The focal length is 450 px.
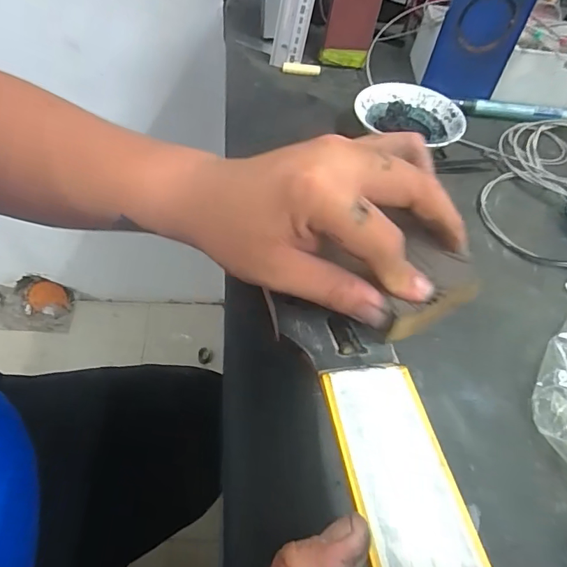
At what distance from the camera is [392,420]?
0.688 feet

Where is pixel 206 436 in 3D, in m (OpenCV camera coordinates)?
(-0.100, 0.195, 0.555)

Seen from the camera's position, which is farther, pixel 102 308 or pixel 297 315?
pixel 102 308

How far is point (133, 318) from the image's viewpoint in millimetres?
1160

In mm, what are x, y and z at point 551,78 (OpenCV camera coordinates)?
(292, -225, 535)

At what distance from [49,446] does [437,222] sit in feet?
1.568

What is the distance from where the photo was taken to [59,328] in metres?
1.122

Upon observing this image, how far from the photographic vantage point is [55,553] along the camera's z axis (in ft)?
1.404

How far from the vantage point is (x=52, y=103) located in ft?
1.006

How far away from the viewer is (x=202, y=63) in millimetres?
777

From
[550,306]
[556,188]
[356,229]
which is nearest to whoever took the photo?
[356,229]

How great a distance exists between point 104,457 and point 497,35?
2.048ft

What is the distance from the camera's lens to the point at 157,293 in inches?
45.32

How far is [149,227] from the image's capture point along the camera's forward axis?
0.916 feet

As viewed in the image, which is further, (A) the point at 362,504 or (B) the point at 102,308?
(B) the point at 102,308

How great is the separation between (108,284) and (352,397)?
103.7cm

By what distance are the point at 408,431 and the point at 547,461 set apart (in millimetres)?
133

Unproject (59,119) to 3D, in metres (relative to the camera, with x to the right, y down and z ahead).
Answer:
(-0.155, -0.113, 0.297)

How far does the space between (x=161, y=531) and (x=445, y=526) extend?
0.412 m

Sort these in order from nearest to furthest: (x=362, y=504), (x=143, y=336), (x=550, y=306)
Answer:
(x=362, y=504) < (x=550, y=306) < (x=143, y=336)

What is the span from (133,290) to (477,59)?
0.909m

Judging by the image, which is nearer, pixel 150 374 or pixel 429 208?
pixel 429 208

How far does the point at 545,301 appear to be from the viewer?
0.368 metres
